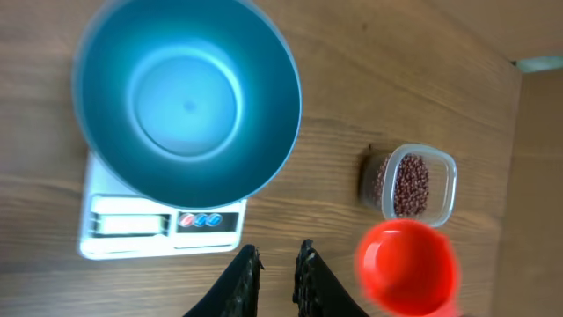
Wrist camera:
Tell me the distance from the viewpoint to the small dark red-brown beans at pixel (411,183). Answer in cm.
I'd say 44.1 cm.
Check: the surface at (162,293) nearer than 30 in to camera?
yep
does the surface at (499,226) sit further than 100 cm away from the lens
nope
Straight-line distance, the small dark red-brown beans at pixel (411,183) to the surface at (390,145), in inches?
Around 2.8 in.
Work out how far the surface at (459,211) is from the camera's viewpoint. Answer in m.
The surface at (459,211) sits about 0.608 m away.
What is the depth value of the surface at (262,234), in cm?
The surface at (262,234) sits about 36.2 cm away.
